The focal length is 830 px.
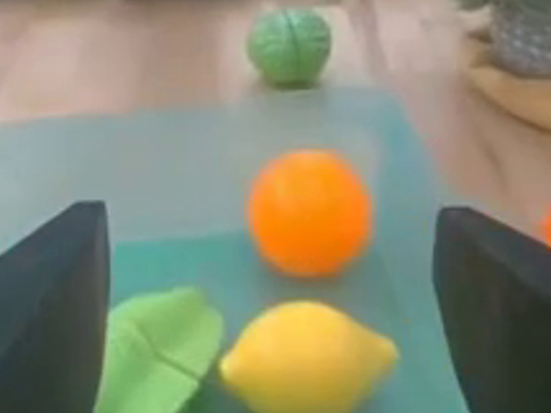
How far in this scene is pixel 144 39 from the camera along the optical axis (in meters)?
0.570

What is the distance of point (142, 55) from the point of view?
552mm

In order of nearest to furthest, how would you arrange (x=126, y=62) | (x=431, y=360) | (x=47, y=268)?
(x=47, y=268)
(x=431, y=360)
(x=126, y=62)

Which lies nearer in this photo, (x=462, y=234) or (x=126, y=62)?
(x=462, y=234)

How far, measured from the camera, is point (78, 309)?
0.086 meters

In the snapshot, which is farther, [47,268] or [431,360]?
[431,360]

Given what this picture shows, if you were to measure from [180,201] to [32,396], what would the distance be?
0.318 m

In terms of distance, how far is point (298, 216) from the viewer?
34.9cm

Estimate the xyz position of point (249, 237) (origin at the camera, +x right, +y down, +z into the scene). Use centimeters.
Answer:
(-1.3, 1.4, 39.8)

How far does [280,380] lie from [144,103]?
0.259 m

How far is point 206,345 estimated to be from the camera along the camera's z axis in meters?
0.304

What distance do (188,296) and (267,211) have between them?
0.057m

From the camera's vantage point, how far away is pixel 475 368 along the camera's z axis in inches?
3.92

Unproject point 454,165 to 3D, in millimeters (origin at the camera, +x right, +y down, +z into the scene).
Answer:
(93, -23, 448)

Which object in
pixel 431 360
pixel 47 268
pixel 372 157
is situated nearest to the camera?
pixel 47 268

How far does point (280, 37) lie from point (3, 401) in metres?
0.444

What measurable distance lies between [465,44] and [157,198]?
0.238 metres

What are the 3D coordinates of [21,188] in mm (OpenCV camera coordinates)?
(-117, -8, 372)

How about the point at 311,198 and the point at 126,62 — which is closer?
the point at 311,198

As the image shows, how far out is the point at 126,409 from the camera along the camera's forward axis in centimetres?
27.7

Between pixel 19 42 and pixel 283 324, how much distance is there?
360 millimetres

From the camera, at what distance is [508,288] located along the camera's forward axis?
0.295ft

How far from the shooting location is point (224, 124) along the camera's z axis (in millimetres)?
372
